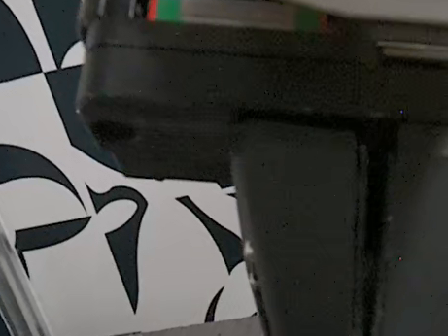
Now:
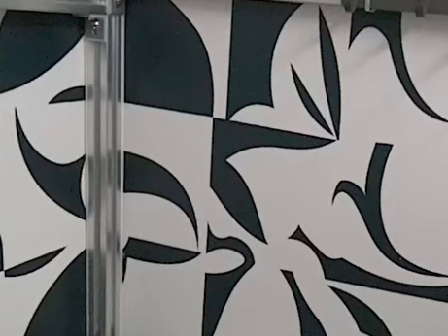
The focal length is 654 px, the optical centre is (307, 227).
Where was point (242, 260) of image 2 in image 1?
[134, 206]
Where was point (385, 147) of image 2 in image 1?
hidden
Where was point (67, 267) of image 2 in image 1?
out of view
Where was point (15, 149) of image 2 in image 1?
out of view
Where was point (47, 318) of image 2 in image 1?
out of view
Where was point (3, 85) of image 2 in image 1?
out of view
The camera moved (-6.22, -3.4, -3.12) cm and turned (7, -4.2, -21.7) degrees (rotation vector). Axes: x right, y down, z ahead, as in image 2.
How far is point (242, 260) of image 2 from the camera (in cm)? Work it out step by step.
Same point in image 1: (134, 206)
Lens distortion: small
Corrected for the turn = (134, 206) rotated by (-7, 4.2, 21.7) degrees = (188, 231)
Parallax in x = 188 - 242 = -54 px
Pixels from centre = 188 - 307 = -119 px
Depth = (focal length × move right - pixels from centre × move ahead) / parallax = (654 × (-6.22) - (-119) × (-3.12)) / (-54) = (-4067.88 - 371.28) / (-54) = -4439.16 / (-54) = 82.2 cm
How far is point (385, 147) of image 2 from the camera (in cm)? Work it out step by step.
Same point in image 1: hidden, so can't triangulate
Depth ≈ 74.0 cm
